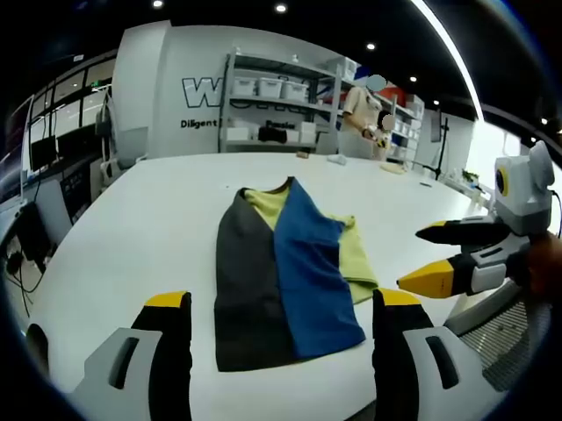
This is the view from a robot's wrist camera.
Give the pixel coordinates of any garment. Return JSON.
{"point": [286, 272]}

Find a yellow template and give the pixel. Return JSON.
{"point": null}

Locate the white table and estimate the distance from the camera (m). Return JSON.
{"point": [149, 229], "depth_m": 0.31}

